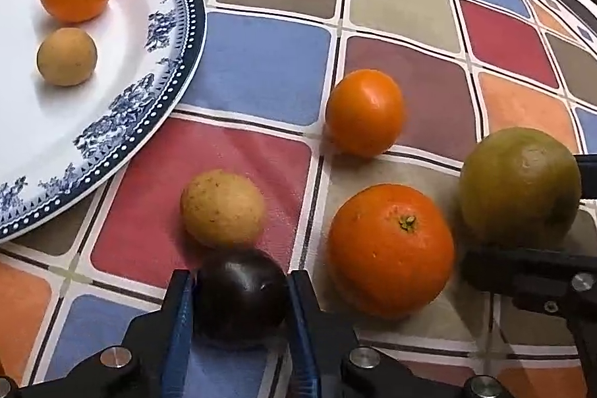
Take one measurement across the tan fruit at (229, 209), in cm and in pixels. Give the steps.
Real size ≈ 2.7 cm
Opposite edges: (179, 209), (266, 209)
Size in the image = 266 − 179 = 87 px
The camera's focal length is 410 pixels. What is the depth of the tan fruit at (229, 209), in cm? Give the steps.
Depth = focal length × real size / size in the image = 410 × 2.7 / 87 = 12.7 cm
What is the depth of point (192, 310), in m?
0.109
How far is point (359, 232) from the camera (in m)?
0.107
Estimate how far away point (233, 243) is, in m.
0.120
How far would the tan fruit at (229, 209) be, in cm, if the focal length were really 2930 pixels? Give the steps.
Depth = focal length × real size / size in the image = 2930 × 2.7 / 87 = 90.9 cm
